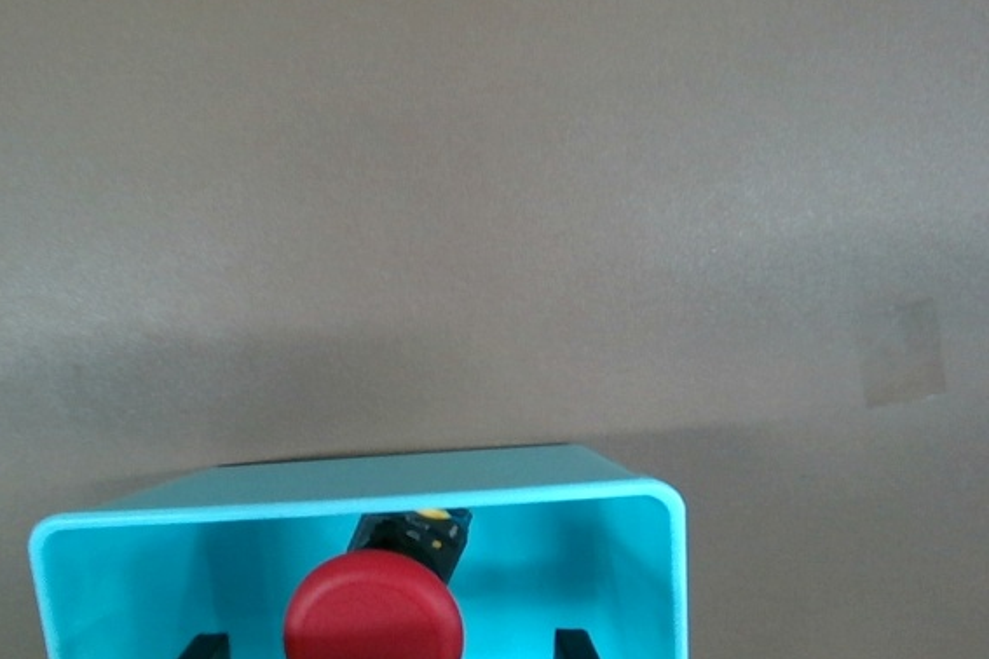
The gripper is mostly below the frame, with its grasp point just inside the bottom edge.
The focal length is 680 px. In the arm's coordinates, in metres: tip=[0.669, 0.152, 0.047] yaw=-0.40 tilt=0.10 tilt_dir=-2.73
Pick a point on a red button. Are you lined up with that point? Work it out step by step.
Red button: pixel (372, 640)
Where the gripper would land: (393, 657)
Gap right in the picture ~ -0.001 m
Gap up in the picture ~ 0.016 m
Picture right, in the arm's axes = (cos(yaw), sin(yaw)) = (cos(-0.40), sin(-0.40)) = (0.921, -0.389)
Picture up, in the arm's axes = (-sin(yaw), cos(yaw)) = (0.389, 0.921)
Move = gap right * picture right + gap up * picture up = -0.001 * (0.921, -0.389) + 0.016 * (0.389, 0.921) = (0.005, 0.015) m
Goal = tip + move = (0.669, 0.152) + (0.005, 0.015) = (0.674, 0.167) m
Distance to move = sqrt(0.005**2 + 0.015**2) = 0.016 m
Lined up (within 0.02 m)? 0.016 < 0.02, so yes
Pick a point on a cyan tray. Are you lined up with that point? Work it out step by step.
Cyan tray: pixel (649, 551)
Where the gripper would land: (393, 657)
Gap right in the picture ~ 0.061 m
Gap up in the picture ~ 0.026 m
Picture right, in the arm's axes = (cos(yaw), sin(yaw)) = (cos(-0.40), sin(-0.40)) = (0.921, -0.389)
Picture up, in the arm's axes = (-sin(yaw), cos(yaw)) = (0.389, 0.921)
Move = gap right * picture right + gap up * picture up = 0.061 * (0.921, -0.389) + 0.026 * (0.389, 0.921) = (0.066, 0.000) m
Goal = tip + move = (0.669, 0.152) + (0.066, 0.000) = (0.735, 0.152) m
Distance to move = sqrt(0.066**2 + 0.000**2) = 0.066 m
Lined up (within 0.02 m)? 0.066 >= 0.02, so no
